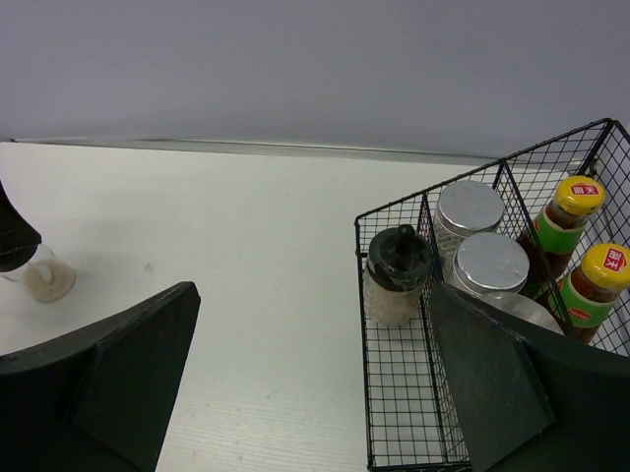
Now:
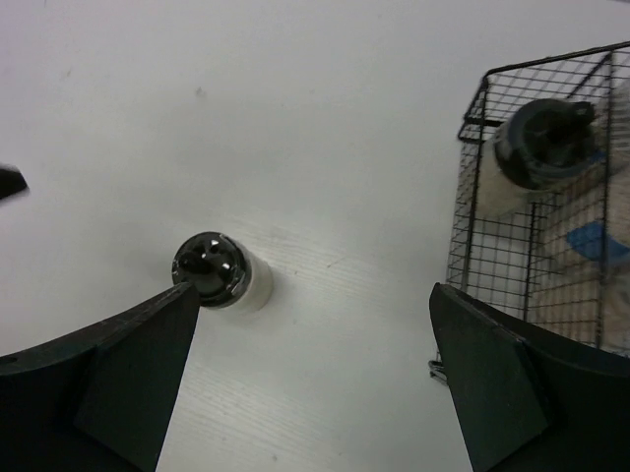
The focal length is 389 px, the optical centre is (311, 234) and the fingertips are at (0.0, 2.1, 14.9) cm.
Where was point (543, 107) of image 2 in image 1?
[390, 234]
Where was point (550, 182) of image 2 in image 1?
[407, 282]
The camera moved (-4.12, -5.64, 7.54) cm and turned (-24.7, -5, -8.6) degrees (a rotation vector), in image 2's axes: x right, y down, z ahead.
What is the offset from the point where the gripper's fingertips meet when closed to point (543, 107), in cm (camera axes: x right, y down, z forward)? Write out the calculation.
Match in image 1: (390, 234)
Lens distortion: small
Corrected for the turn = (390, 234) rotated by (24.7, 5, 8.6) degrees = (448, 70)
Parallax in x = 448 - 543 = -95 px
Pixels from centre = 448 - 311 = 137 px
Depth = (focal length * move right - pixels from centre * move ahead) / parallax = (389 * (-4.12) - 137 * 7.54) / (-95) = (-1602.68 - 1032.98) / (-95) = -2635.66 / (-95) = 27.7 cm
Right of the camera: about 16.8 cm
Down from the camera: about -9.2 cm
Offset = (right, down, depth) - fingertips = (16.8, -9.2, 27.7) - (0.0, 2.1, 14.9) = (16.8, -11.3, 12.8) cm
Between the fingers? no
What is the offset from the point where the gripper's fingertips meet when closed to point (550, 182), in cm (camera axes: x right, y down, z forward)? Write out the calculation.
Match in image 1: (407, 282)
Lens distortion: small
Corrected for the turn = (407, 282) rotated by (24.7, 5, 8.6) degrees = (453, 128)
Parallax in x = 453 - 550 = -97 px
Pixels from centre = 453 - 311 = 142 px
Depth = (focal length * move right - pixels from centre * move ahead) / parallax = (389 * (-4.12) - 142 * 7.54) / (-97) = (-1602.68 - 1070.68) / (-97) = -2673.36 / (-97) = 27.6 cm
Right of the camera: about 17.2 cm
Down from the camera: about -3.7 cm
Offset = (right, down, depth) - fingertips = (17.2, -3.7, 27.6) - (0.0, 2.1, 14.9) = (17.2, -5.8, 12.7) cm
Between the fingers? no
